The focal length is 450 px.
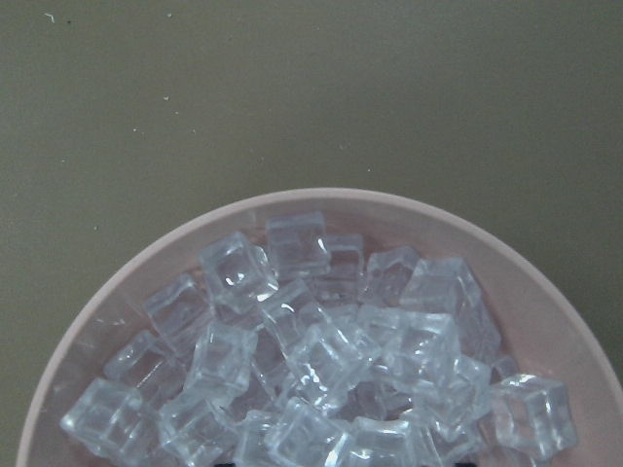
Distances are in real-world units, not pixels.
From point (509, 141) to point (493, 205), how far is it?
38mm

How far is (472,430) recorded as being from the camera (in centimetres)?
18.1

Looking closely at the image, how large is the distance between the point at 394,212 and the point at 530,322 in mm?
67

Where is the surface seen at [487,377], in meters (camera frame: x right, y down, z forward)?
(0.069, 0.056, 0.177)

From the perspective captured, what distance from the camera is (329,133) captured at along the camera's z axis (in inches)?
9.97

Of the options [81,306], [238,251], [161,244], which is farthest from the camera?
[81,306]

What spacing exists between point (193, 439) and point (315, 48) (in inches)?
8.24

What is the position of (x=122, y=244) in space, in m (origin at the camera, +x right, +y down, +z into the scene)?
(-0.104, 0.005, 0.248)

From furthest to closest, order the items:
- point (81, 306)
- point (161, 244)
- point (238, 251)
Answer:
1. point (81, 306)
2. point (238, 251)
3. point (161, 244)

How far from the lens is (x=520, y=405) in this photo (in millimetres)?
169

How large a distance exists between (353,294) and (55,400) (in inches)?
4.47

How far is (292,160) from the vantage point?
25.2cm

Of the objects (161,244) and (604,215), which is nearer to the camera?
(161,244)

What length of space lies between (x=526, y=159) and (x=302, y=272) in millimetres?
154

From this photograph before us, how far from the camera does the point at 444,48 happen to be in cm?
25.8

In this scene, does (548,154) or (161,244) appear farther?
(548,154)

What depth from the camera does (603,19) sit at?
259 millimetres

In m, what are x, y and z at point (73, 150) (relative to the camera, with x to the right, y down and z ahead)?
(-0.133, -0.048, 0.253)

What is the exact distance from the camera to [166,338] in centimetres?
17.7

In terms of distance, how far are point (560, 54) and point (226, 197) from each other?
0.676ft

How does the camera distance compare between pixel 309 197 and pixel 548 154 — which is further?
pixel 548 154

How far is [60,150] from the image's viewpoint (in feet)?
0.830

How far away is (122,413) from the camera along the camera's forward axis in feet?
0.525
